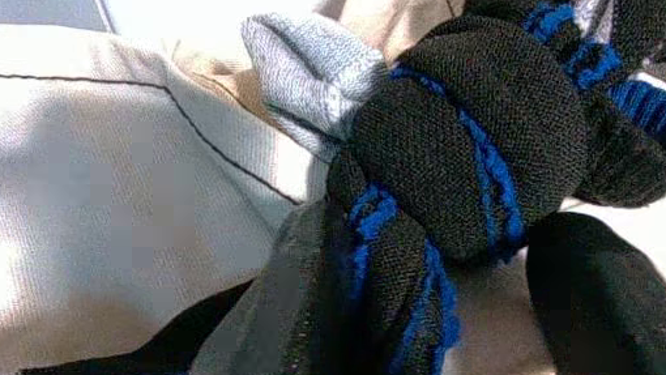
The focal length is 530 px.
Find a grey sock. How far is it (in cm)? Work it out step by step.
Pixel: (306, 65)
Edges: (272, 112), (335, 21)
Span in the image = sqrt((335 - 272)^2 + (112 - 21)^2) = 111 px
Actual span: about 2.4 cm
Depth = focal length * actual span / span in the image = 530 * 2.4 / 111 = 11.5 cm
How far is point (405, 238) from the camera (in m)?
0.083
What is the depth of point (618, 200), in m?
0.096
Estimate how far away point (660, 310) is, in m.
0.065
